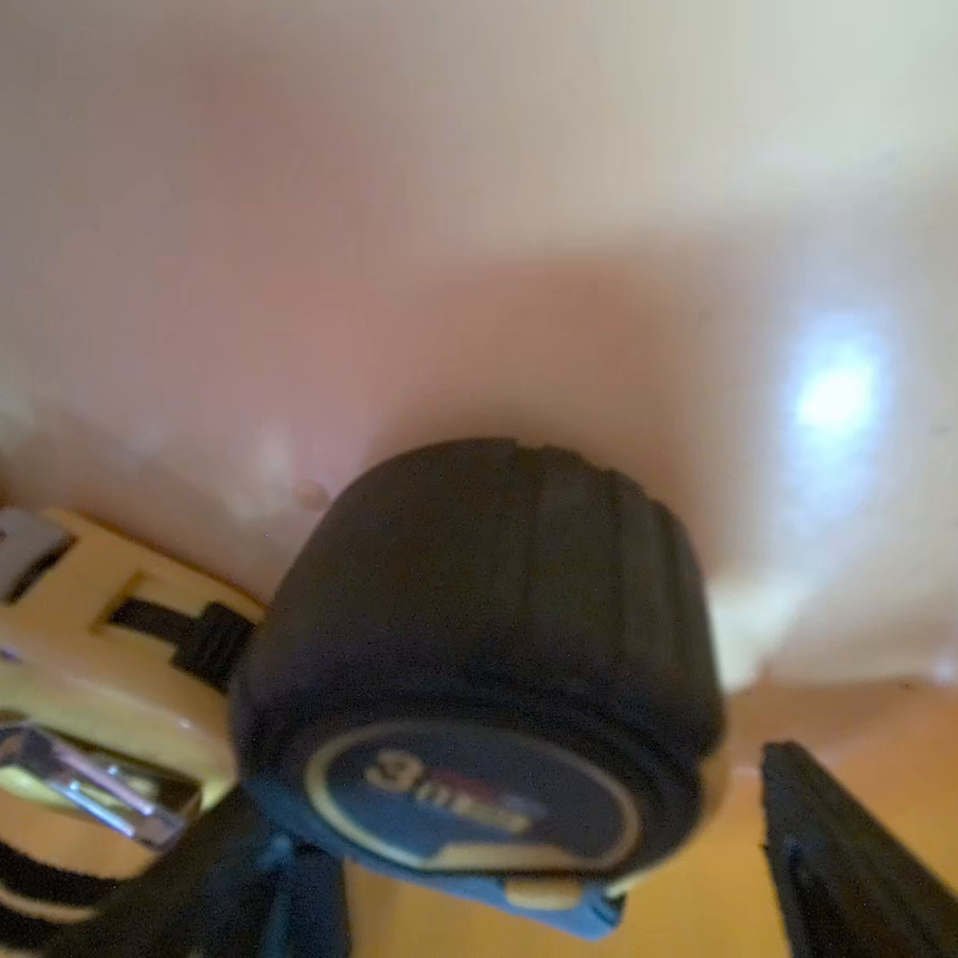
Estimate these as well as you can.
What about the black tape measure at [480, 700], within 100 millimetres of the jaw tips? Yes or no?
yes

